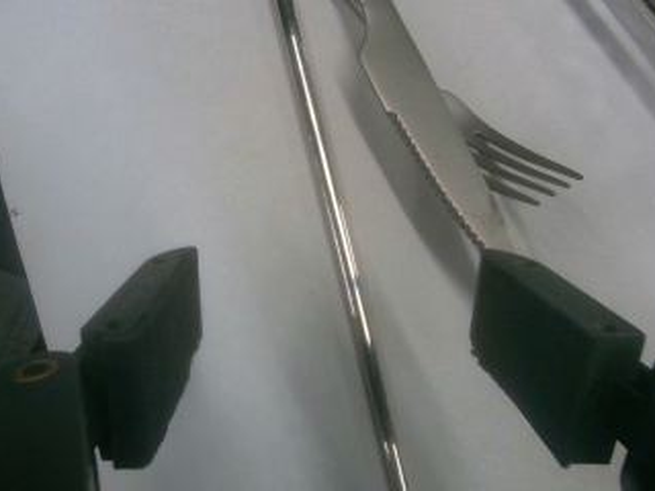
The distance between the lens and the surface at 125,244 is 5.6 inches.
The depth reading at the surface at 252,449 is 5.1 inches.
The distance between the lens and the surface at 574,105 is 6.6 inches.
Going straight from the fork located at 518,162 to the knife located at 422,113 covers 1.6 inches.
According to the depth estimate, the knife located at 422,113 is 5.7 inches from the camera.
